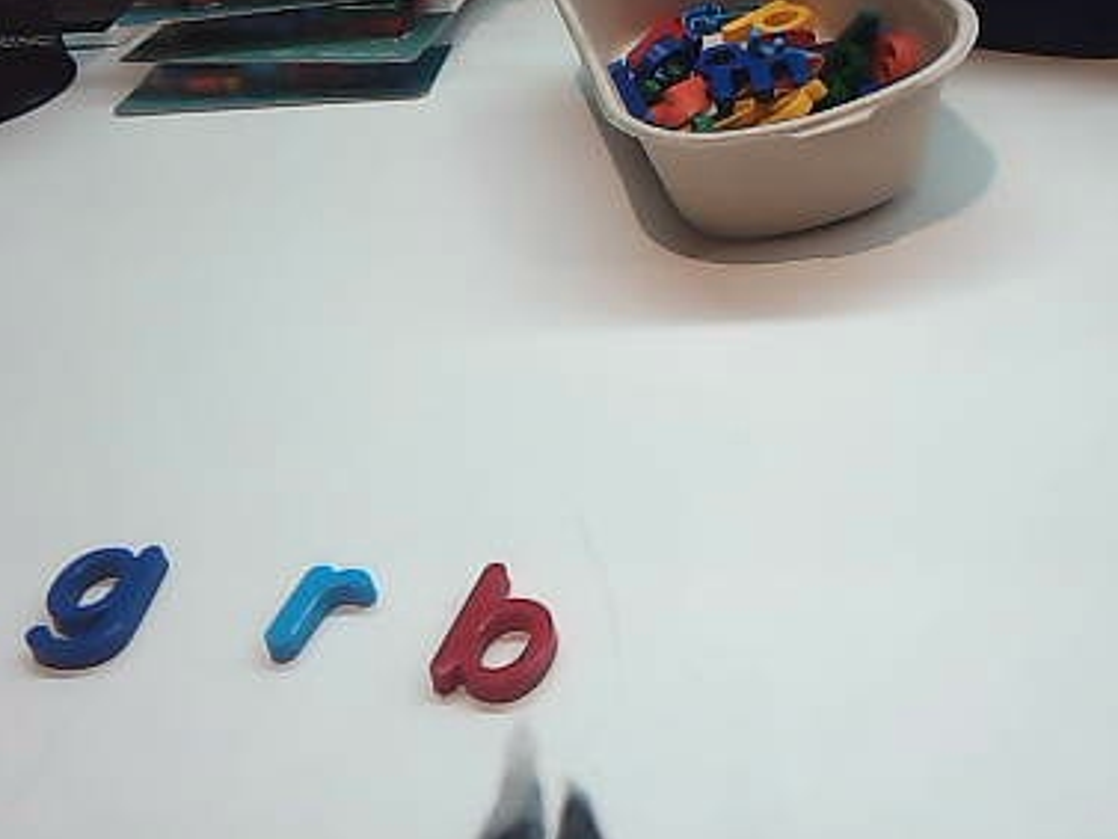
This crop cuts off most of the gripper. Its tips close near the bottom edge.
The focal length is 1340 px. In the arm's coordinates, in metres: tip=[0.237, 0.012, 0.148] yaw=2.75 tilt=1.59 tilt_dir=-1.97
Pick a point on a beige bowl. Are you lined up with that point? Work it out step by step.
Beige bowl: at (897, 93)
Spot straight below the gripper: below the image
Gap right in the image ≈ 0.058 m
Gap up in the image ≈ 0.288 m
Image right, in the arm's axes = (cos(yaw), sin(yaw)) = (cos(2.75), sin(2.75)) = (-0.924, 0.382)
Image up, in the arm's axes = (-sin(yaw), cos(yaw)) = (-0.382, -0.924)
Move = gap right × image right + gap up × image up = 0.058 × (-0.924, 0.382) + 0.288 × (-0.382, -0.924) = (-0.164, -0.244) m
Goal = tip + move = (0.237, 0.012) + (-0.164, -0.244) = (0.073, -0.232) m
Length of the move = √((-0.164)² + (-0.244)²) = 0.294 m
Lined up (within 0.02 m)? 0.294 ≥ 0.02, so no
